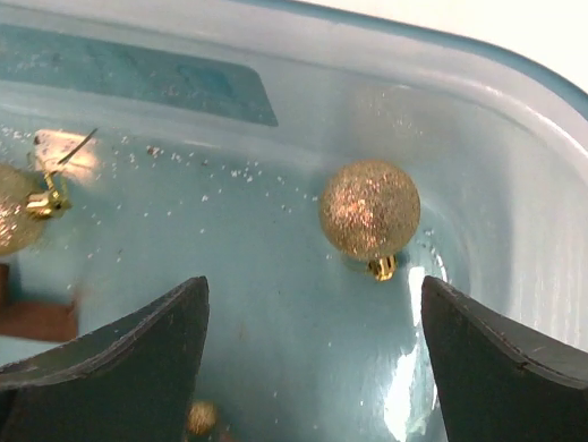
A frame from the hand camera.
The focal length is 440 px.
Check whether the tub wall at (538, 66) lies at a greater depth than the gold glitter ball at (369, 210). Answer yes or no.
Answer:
No
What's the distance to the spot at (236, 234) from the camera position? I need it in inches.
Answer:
About 8 inches
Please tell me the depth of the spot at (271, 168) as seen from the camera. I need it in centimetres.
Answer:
About 19 centimetres
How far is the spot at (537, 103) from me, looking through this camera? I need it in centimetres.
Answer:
About 10 centimetres
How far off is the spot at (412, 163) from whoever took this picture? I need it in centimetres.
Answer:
About 17 centimetres
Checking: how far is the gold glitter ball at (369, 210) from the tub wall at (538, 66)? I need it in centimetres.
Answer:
About 7 centimetres
